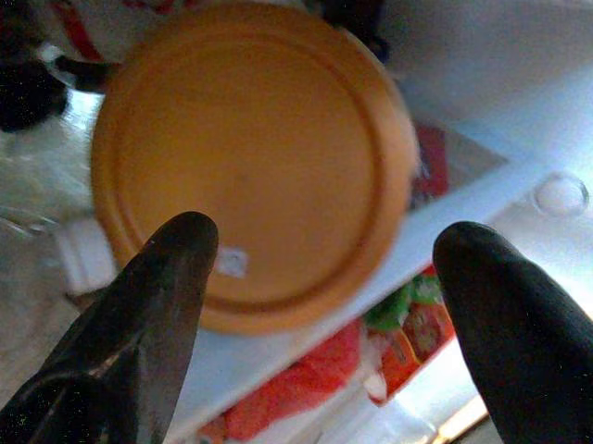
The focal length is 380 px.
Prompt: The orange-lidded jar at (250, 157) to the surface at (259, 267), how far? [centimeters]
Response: about 4.3 cm

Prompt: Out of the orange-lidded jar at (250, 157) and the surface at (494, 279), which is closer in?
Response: the surface at (494, 279)

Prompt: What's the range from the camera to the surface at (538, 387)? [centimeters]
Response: about 6.2 cm

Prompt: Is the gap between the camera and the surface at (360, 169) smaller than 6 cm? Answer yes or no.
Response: no

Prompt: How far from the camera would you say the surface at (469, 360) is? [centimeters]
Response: about 8.3 cm

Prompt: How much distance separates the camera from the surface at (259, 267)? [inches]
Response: about 5.9 in

